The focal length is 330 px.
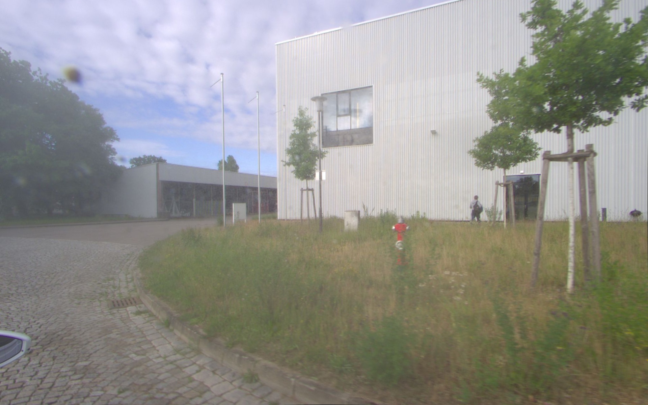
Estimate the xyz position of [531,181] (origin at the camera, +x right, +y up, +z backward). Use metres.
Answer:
(14.84, 1.85, -23.74)

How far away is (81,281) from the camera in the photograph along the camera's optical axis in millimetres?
7282

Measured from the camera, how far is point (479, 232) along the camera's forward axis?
38.0 ft

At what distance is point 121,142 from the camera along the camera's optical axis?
40.9 meters

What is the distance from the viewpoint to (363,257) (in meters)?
8.68

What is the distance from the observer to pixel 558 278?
5.80m

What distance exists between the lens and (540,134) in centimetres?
541

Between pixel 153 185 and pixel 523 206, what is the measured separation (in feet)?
112

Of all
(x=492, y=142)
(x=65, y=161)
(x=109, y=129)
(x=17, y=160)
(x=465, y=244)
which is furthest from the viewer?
(x=109, y=129)

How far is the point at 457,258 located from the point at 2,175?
33.4 m

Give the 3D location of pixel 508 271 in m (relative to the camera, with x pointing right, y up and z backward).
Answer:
(3.38, -1.10, -6.07)

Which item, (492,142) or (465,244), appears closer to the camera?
(465,244)

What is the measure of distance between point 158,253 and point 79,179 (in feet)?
90.9

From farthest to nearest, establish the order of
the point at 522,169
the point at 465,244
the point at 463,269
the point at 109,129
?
the point at 109,129, the point at 522,169, the point at 465,244, the point at 463,269

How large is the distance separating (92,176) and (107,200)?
3931 mm

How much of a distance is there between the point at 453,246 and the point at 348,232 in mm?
3998

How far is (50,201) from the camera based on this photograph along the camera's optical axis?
33.8m

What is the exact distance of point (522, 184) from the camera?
2101cm

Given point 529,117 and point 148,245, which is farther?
point 148,245

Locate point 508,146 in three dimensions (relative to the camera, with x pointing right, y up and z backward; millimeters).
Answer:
(7065, 2299, -12739)

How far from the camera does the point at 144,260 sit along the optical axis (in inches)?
346

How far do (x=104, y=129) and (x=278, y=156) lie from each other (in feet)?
79.9
